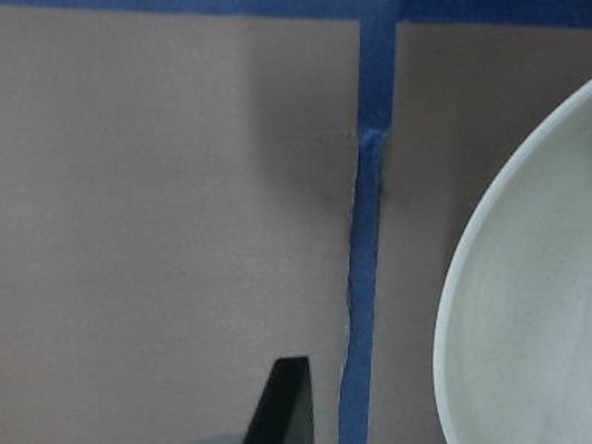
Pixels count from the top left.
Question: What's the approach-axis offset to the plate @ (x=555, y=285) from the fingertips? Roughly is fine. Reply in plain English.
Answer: The approach-axis offset between the TCP and the plate @ (x=555, y=285) is 8 cm.

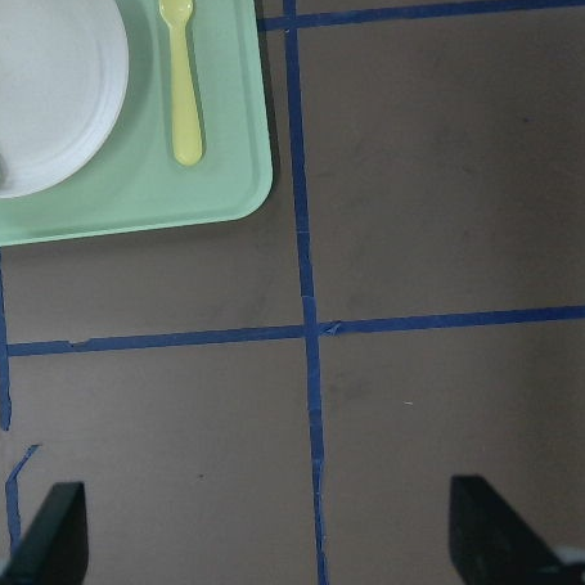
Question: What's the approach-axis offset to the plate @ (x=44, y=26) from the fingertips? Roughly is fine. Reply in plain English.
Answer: The approach-axis offset between the TCP and the plate @ (x=44, y=26) is 32 cm.

